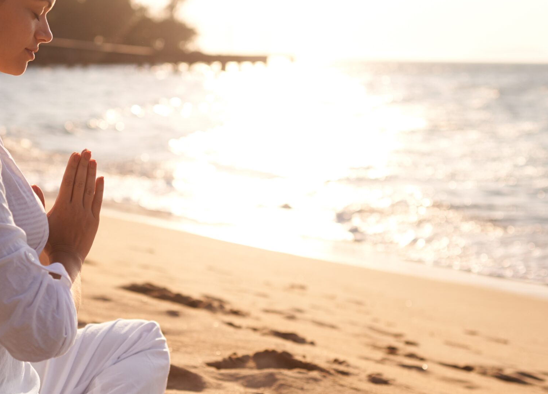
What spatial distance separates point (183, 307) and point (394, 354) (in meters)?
1.32

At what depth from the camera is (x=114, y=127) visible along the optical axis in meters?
19.5

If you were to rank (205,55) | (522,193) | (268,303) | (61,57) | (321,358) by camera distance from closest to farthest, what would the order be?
1. (321,358)
2. (268,303)
3. (522,193)
4. (61,57)
5. (205,55)

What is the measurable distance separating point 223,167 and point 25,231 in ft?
38.7

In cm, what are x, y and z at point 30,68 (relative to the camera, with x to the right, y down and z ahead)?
(-1741, -922, 5016)

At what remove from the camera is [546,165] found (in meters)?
15.6

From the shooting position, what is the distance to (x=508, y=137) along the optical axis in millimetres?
21419

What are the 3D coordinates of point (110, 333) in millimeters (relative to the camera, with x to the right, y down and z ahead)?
(-538, 449, 2324)

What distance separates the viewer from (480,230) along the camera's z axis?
9.49 meters

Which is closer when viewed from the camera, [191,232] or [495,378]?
[495,378]

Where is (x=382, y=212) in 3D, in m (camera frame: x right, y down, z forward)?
(1.50, 0.22, 10.16)

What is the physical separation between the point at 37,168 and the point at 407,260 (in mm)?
6734

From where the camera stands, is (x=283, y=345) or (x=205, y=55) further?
(x=205, y=55)

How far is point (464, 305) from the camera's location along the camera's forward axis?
245 inches

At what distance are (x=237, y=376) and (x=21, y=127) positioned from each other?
16.1 meters

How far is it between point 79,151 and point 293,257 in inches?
361

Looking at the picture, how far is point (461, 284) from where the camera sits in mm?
7023

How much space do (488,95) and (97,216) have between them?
146ft

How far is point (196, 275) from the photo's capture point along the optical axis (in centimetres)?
575

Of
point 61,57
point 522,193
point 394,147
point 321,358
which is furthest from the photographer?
point 61,57

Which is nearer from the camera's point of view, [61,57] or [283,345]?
[283,345]

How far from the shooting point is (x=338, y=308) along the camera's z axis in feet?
17.8

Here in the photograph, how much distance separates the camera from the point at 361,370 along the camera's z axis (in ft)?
12.4
